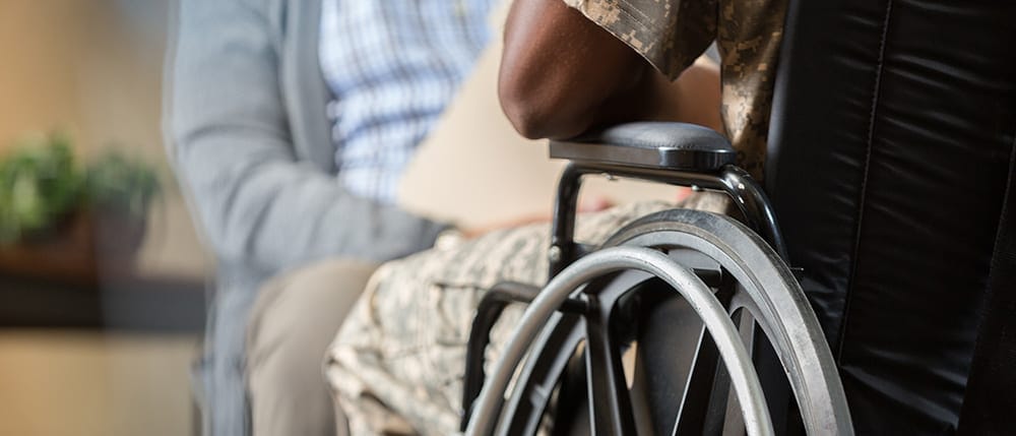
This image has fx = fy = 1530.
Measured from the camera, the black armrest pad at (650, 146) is 1.33 meters away.
